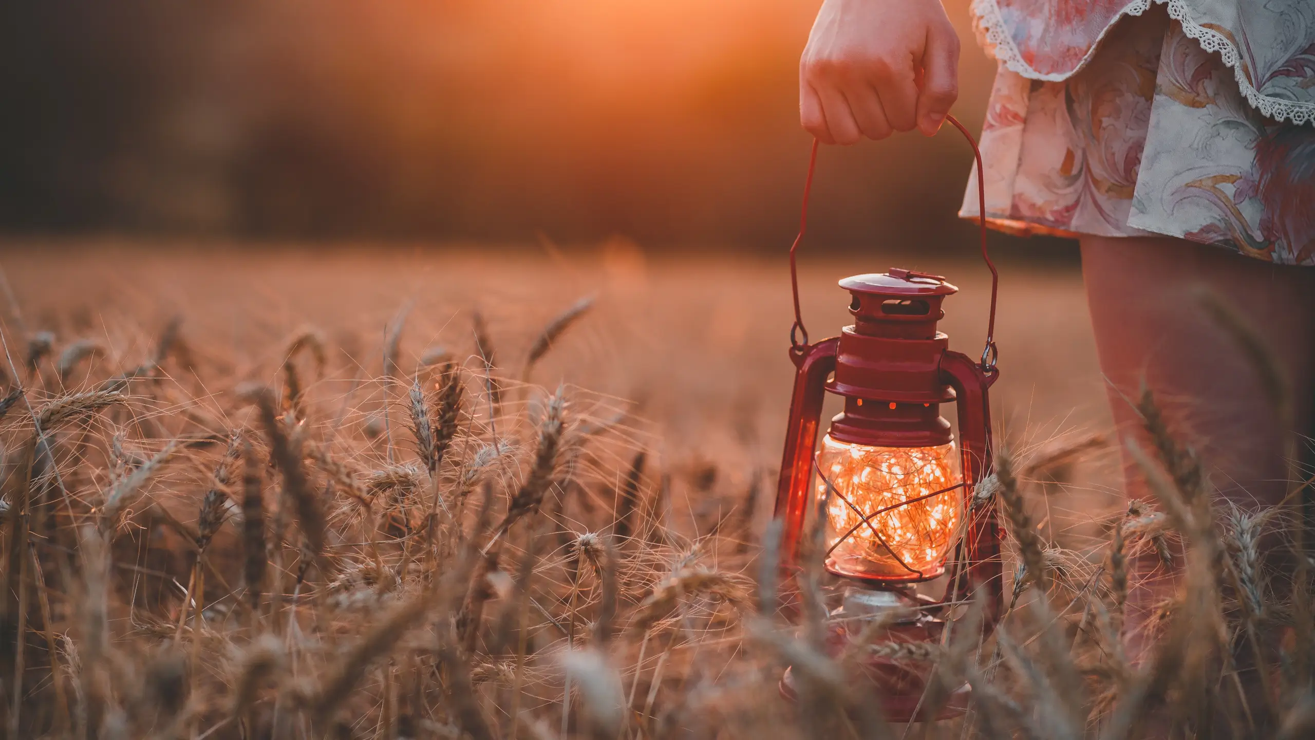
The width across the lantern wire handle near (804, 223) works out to 0.11 meters.
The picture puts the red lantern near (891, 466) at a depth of 0.81 meters.
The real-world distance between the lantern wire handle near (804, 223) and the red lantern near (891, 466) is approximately 0.15 meters.
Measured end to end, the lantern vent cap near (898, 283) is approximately 0.06 meters.
